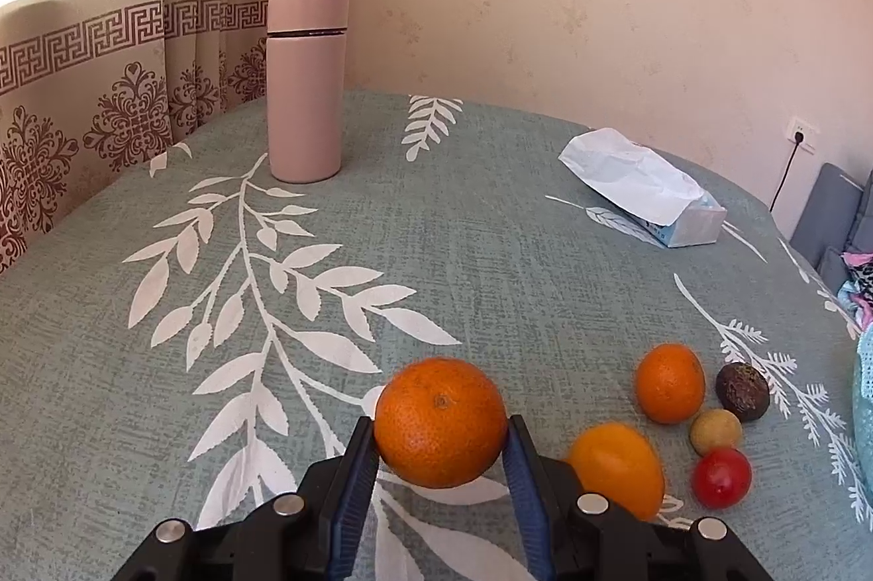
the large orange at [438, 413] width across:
3.6 centimetres
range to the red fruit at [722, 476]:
13.7 centimetres
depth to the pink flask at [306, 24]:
22.3 centimetres
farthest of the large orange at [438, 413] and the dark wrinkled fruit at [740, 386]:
the dark wrinkled fruit
